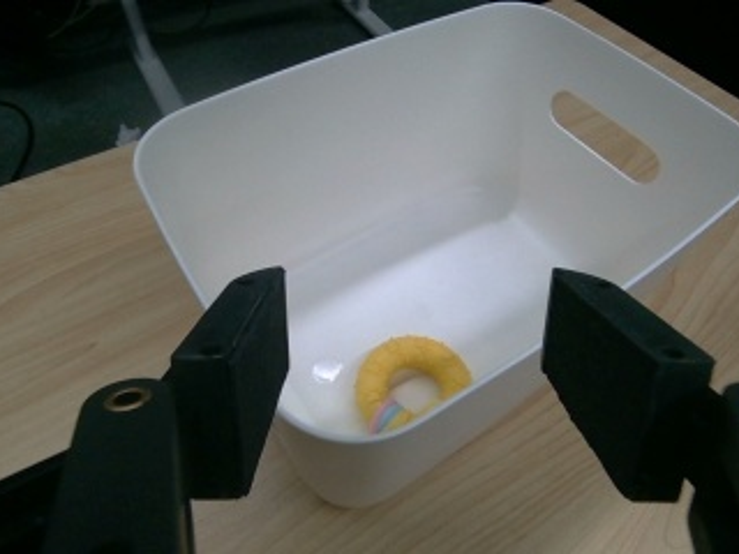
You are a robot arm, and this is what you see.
What is the distance between the camera and the surface at 294,197, in cm? 31.1 cm
Tell me which of the surface at 262,241 and the surface at 728,178 is more distant from the lens. the surface at 262,241
distance from camera to the surface at 384,384, in cm? 30.2 cm
Which is farther away in this picture, the surface at 550,508 or the surface at 21,243? the surface at 21,243
the depth at the surface at 100,368, in cm? 31.3 cm
Distance from the surface at 550,508 to the surface at 728,178, in cm? 19.8 cm
